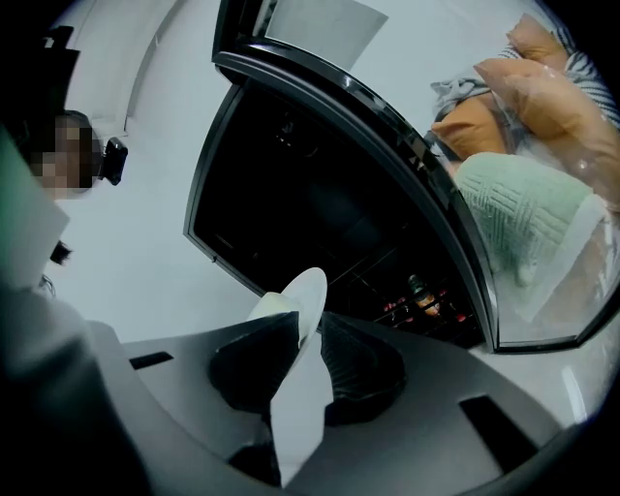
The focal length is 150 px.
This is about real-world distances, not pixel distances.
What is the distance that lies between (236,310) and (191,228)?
1.335ft

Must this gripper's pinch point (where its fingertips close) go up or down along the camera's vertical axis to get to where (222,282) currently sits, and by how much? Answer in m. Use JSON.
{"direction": "down", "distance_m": 0.115}

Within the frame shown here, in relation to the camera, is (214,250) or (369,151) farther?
(214,250)

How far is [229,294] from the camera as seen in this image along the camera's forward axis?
1.803 feet

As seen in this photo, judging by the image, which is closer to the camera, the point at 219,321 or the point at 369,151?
the point at 369,151

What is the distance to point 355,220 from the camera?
0.48 metres

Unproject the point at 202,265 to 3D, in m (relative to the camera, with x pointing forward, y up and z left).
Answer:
(0.550, -0.099, 0.465)

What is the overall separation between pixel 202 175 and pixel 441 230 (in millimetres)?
338

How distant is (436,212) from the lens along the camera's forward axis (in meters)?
0.11

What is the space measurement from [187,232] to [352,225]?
0.47 m

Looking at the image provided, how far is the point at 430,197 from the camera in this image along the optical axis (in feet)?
0.35

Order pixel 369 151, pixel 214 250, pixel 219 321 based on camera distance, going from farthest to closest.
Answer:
pixel 219 321 → pixel 214 250 → pixel 369 151

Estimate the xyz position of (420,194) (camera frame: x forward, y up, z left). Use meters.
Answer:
(0.108, 0.043, -0.098)

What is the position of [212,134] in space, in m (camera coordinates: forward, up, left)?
(0.167, 0.165, 0.148)

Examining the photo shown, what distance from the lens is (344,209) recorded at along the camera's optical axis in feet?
1.54

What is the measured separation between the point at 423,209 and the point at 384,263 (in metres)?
0.45

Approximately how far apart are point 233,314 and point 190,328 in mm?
174

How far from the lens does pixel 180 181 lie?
0.52 m

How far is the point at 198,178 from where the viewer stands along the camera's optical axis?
0.679ft

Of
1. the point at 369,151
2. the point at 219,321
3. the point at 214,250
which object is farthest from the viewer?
the point at 219,321

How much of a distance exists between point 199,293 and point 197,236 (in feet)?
1.11

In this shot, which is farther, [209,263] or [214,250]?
[209,263]

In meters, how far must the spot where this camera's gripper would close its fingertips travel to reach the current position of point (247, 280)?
0.23

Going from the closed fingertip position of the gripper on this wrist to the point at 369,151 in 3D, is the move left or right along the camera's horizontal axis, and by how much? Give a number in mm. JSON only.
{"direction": "right", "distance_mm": 56}

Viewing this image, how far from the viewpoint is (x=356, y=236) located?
503mm

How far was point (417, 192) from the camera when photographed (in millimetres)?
108

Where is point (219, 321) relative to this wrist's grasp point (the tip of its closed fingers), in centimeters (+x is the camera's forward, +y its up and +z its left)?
(35.5, -24.0, 33.4)
